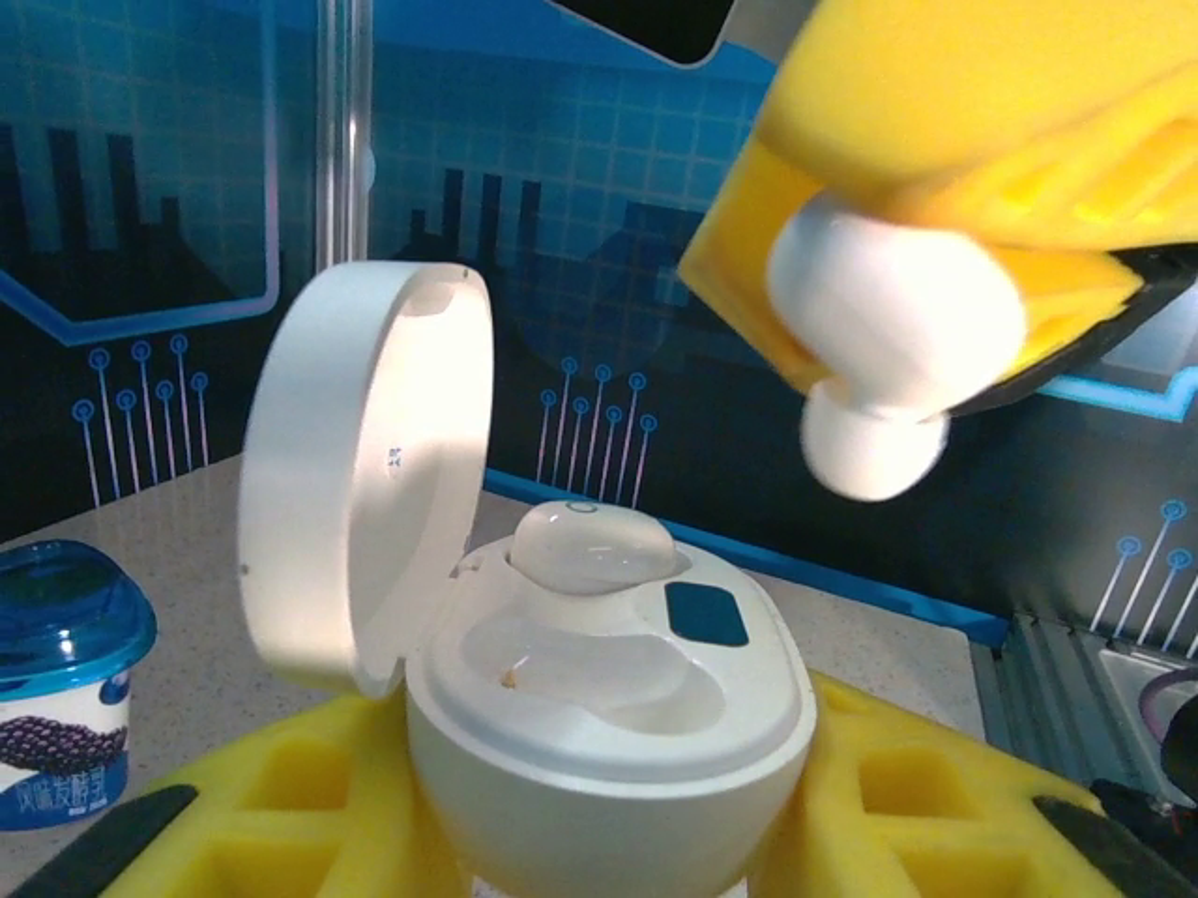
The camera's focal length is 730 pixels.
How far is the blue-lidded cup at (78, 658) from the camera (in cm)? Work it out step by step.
Actual size ≈ 12.8 cm
Edge pixels: (78, 543), (78, 818)
Size in pixels = 818 - 543 = 275 px
Distance = focal length · actual size / size in pixels = 730 · 12.8 / 275 = 34.0 cm
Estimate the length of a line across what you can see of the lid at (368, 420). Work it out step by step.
Actual size ≈ 3.5 cm
Edge pixels: (335, 688), (388, 263)
Size in pixels = √((388 - 335)² + (688 - 263)²) = 428 px
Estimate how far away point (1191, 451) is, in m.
0.57
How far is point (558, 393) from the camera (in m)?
0.76
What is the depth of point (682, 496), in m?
0.74
